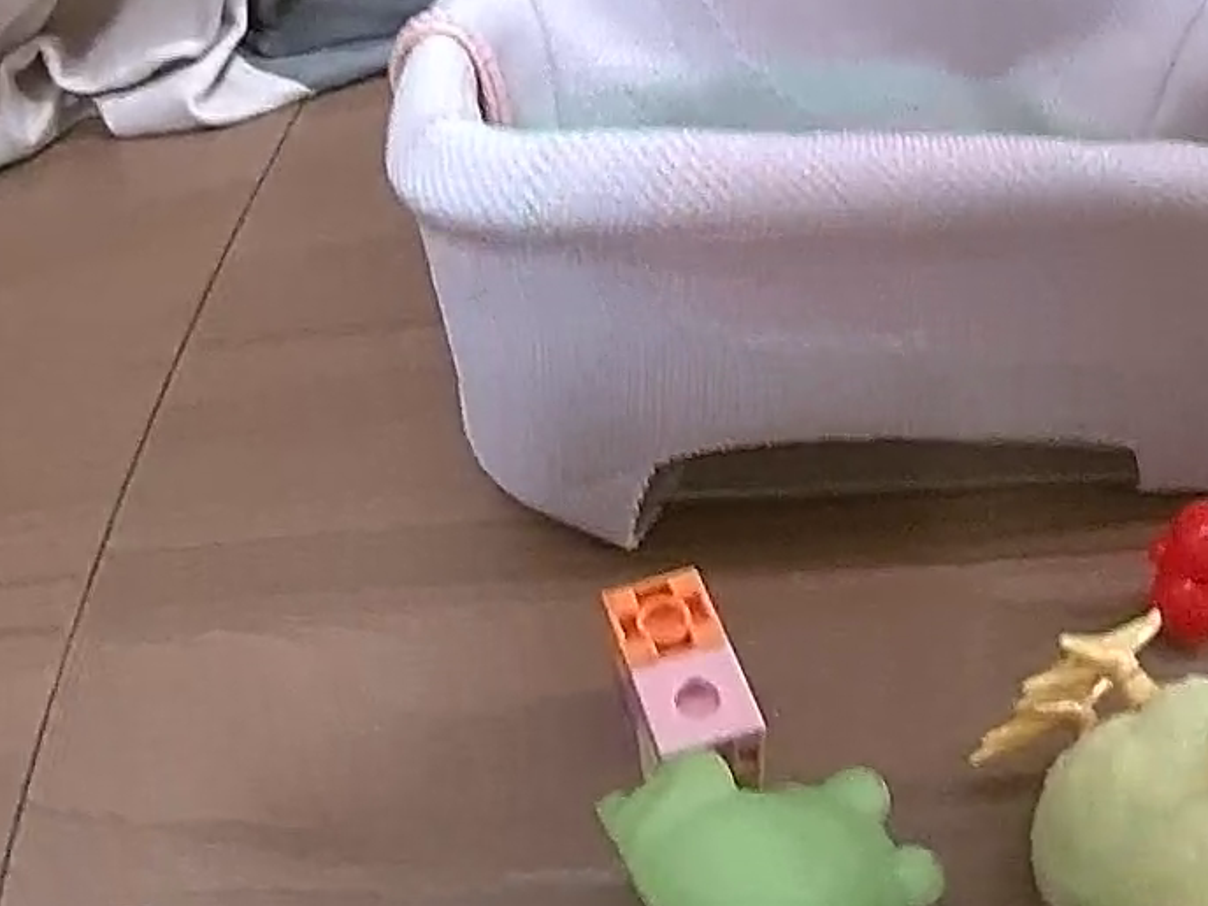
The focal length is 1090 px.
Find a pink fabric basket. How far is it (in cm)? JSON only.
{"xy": [896, 336], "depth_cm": 21.7}
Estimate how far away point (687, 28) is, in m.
0.28
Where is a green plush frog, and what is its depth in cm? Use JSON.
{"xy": [762, 882], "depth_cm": 16.3}
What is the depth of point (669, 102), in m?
0.29
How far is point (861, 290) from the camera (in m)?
0.21
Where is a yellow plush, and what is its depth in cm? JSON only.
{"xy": [1186, 829], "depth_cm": 16.5}
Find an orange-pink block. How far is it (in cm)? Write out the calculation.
Location: (687, 664)
Edges: (621, 684), (737, 654)
Size in pixels = √((737 - 621)² + (684 - 654)²) = 120 px
True size ≈ 2.2 cm
Distance = focal length × true size / size in pixels = 1090 × 2.2 / 120 = 20.0 cm
